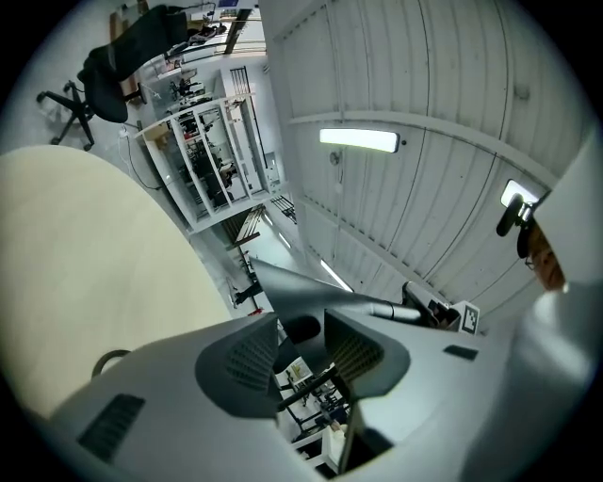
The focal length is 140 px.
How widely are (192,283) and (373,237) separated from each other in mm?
2597

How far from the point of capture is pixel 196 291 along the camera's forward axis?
619 mm

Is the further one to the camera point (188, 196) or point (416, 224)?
point (188, 196)

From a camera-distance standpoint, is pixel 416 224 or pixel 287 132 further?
pixel 287 132

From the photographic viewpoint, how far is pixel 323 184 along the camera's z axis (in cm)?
297.2

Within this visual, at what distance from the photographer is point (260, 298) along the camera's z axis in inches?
207.16

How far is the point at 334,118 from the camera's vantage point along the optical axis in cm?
158.1

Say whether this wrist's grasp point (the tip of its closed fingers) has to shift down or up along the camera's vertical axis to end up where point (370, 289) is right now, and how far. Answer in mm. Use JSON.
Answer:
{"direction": "down", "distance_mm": 1112}

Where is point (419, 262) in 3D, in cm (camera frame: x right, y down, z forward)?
(174.3, 30.9, 173.1)

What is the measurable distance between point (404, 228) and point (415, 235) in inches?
7.16

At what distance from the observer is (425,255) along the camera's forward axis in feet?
5.288

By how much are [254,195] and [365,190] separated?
2.364 metres

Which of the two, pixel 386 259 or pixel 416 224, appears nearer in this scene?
pixel 416 224

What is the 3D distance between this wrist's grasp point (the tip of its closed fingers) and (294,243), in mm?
5750

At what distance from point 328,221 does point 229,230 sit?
4.377m

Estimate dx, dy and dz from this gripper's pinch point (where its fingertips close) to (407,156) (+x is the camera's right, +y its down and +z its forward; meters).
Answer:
(1.219, -1.034, 1.165)

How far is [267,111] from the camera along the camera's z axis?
5471 millimetres

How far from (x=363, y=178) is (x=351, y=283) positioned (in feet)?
9.495

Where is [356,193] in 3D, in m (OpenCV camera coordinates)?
(0.951, -0.825, 2.290)

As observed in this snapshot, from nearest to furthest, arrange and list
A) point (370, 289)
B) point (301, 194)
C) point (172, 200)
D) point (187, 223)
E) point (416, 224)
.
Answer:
point (416, 224) < point (172, 200) < point (187, 223) < point (370, 289) < point (301, 194)

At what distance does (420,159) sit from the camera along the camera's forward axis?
116.2 centimetres

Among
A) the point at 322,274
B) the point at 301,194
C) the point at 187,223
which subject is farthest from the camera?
the point at 322,274

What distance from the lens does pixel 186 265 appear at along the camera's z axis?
2.010 feet

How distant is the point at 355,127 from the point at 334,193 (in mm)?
1323

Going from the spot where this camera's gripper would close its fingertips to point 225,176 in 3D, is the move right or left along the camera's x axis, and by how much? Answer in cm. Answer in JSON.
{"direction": "left", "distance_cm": 176.3}

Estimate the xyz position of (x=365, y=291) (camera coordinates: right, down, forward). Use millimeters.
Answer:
(1648, 1300, 3388)

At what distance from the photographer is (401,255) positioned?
1995 mm
